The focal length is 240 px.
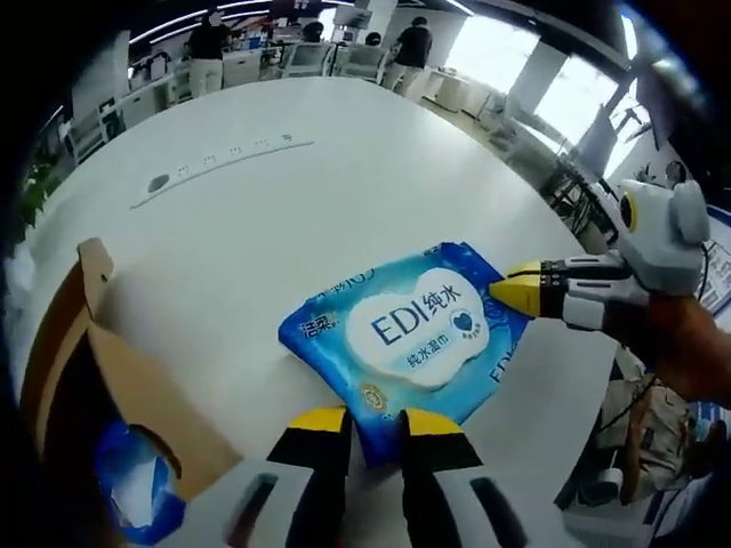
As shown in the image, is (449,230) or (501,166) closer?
(449,230)

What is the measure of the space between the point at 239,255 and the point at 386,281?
135 mm

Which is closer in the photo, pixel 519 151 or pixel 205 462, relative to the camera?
pixel 205 462

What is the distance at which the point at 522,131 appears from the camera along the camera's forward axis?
47.90 inches

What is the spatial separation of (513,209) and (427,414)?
0.390 m

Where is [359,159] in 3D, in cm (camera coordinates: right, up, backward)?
(-2.5, 19.5, -30.1)

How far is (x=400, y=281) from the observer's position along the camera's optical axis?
0.552 feet

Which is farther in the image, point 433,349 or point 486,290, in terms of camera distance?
point 486,290

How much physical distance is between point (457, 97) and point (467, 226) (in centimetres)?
406.6

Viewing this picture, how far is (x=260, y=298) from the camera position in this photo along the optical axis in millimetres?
176

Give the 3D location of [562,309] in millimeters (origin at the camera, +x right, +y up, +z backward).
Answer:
(127, -9, -128)

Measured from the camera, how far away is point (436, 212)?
27.9 cm

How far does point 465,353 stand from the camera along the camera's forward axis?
0.485ft

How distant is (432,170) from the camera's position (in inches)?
13.16

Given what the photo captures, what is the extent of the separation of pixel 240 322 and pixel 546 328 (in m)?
0.319

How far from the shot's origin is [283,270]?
0.631ft

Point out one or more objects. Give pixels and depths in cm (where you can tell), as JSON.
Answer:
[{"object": "white bench", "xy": [263, 217], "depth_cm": 21.4}, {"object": "blue wipes pack", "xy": [409, 339], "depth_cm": 14.5}, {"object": "open shoe box", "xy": [86, 365]}]

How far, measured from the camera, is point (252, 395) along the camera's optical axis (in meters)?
0.141
